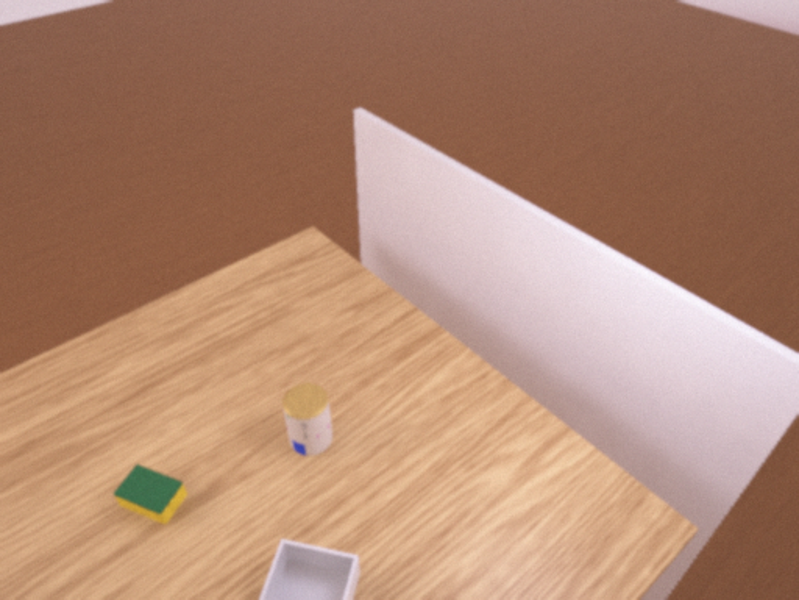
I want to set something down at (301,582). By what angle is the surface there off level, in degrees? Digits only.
0
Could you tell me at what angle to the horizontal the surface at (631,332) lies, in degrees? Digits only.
90
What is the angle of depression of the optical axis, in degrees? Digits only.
43
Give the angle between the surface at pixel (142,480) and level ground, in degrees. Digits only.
0
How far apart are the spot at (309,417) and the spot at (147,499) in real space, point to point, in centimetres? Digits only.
27
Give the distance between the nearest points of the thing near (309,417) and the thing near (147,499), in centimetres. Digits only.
18
